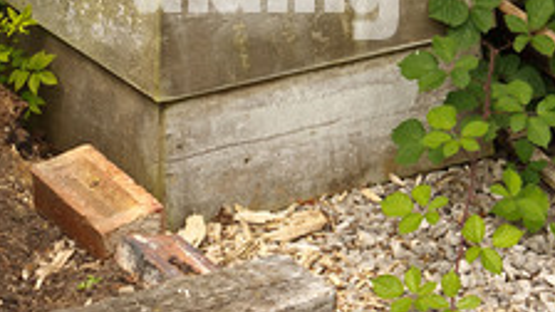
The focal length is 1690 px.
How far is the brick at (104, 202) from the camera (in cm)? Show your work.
Opposite edges: (61, 153), (157, 232)
Real span ≈ 27.1 cm
Span in pixels = √((157 − 61)² + (232 − 153)²) = 124 px
Depth = focal length × real span ÷ span in pixels = 1690 × 27.1 ÷ 124 = 369.3 cm
